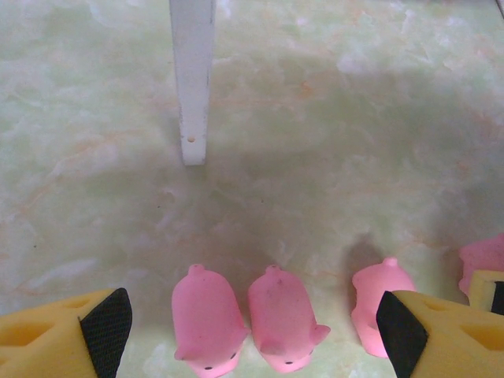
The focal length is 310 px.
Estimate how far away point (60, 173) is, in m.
0.162
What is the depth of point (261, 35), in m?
0.215
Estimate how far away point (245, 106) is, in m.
0.196
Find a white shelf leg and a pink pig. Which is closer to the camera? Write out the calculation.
White shelf leg: at (193, 16), depth ≈ 8.1 cm
Pink pig: at (287, 332), depth ≈ 13.6 cm
Comparison: 8.1 < 13.6
Closer to the camera: white shelf leg
